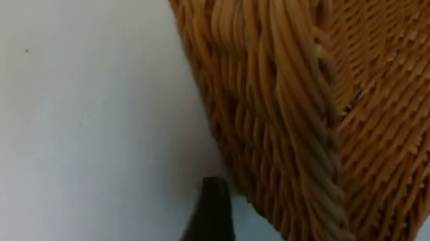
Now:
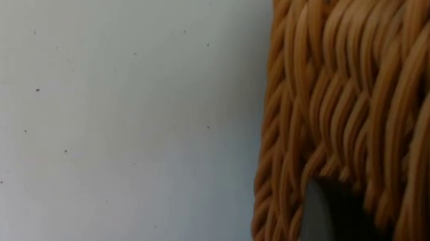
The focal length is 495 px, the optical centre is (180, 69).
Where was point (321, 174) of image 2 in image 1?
moved
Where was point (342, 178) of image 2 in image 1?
moved
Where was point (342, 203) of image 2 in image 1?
on the gripper
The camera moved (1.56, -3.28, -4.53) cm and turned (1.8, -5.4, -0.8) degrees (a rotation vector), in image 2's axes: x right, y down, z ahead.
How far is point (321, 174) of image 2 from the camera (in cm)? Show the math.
Match in image 1: it moved, so can't triangulate
Estimated depth ≈ 13.1 cm
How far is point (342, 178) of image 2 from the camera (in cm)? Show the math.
Match in image 1: it moved, so can't triangulate
Estimated depth ≈ 12.2 cm
